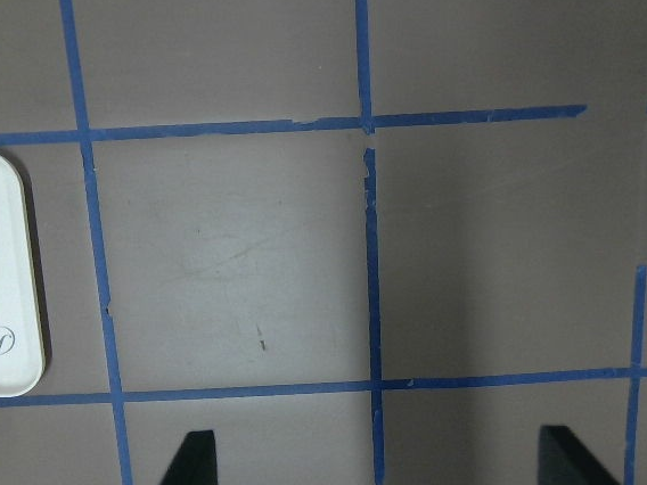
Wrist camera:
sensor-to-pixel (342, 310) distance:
47.7 centimetres
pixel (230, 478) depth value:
50.7 centimetres
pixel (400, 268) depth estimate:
46.9 centimetres
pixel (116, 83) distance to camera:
44.6 centimetres
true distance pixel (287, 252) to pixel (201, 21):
20.4 centimetres
